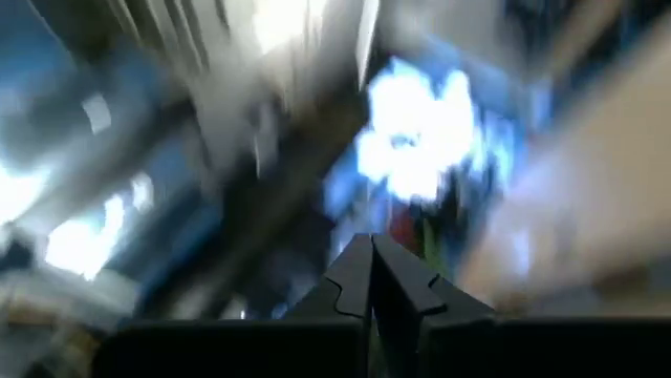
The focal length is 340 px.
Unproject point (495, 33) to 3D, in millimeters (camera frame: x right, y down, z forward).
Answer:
(1370, -1394, 3001)

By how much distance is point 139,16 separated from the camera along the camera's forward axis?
2120mm

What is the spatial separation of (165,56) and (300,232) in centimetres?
174.6

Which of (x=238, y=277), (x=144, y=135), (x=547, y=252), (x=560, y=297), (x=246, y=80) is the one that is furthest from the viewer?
(x=238, y=277)

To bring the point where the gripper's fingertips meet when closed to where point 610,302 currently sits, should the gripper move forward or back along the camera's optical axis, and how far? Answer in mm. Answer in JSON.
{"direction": "forward", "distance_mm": 353}

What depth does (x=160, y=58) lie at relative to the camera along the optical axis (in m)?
2.30

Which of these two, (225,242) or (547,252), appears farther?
(225,242)

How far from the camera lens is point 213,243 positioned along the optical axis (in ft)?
10.31

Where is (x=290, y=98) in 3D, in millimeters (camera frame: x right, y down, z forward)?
(-452, -829, 3070)

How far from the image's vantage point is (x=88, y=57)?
2069mm

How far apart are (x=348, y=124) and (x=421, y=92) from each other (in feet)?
2.50

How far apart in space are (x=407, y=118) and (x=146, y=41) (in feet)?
7.12

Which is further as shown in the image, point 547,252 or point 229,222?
point 229,222

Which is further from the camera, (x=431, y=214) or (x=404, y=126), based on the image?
(x=404, y=126)

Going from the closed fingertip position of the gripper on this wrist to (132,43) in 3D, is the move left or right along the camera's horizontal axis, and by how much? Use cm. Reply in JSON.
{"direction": "left", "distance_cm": 135.1}

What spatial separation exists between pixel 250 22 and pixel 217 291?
7.413 feet

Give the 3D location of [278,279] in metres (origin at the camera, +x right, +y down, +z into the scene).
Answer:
(-0.564, 0.805, 3.062)

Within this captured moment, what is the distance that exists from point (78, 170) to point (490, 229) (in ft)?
8.37

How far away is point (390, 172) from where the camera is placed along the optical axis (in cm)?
311.4

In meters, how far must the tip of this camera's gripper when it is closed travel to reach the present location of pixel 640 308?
0.48

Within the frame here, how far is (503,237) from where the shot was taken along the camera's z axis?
3.563ft

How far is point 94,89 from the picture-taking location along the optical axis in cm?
215.7

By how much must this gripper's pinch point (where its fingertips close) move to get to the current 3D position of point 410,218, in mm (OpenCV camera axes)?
(544, 210, 2616)

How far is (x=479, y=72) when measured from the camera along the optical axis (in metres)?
3.06

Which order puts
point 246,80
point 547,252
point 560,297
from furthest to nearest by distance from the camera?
point 246,80
point 547,252
point 560,297

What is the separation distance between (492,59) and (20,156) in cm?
356.9

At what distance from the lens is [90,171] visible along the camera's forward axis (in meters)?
2.33
